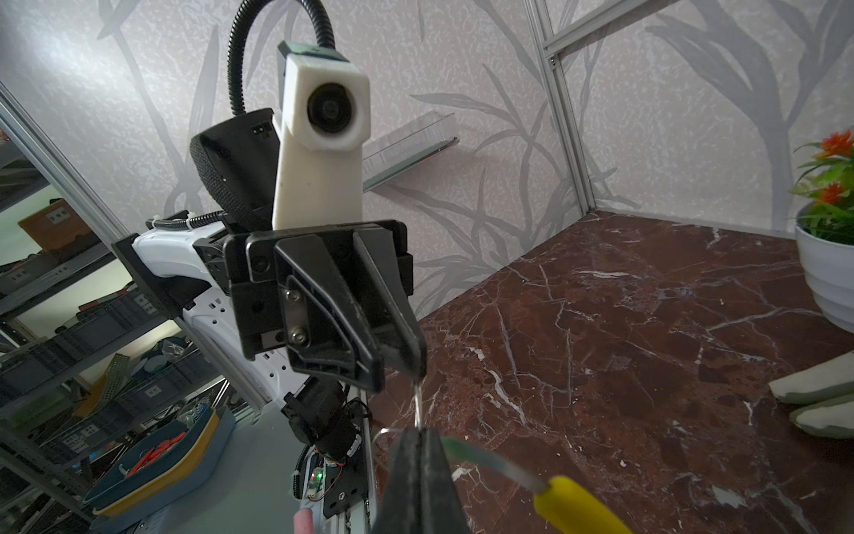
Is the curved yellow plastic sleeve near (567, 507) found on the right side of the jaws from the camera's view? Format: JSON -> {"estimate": true}
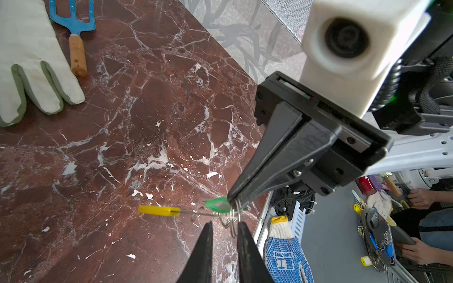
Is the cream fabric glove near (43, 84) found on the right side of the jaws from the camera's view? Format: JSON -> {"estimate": false}
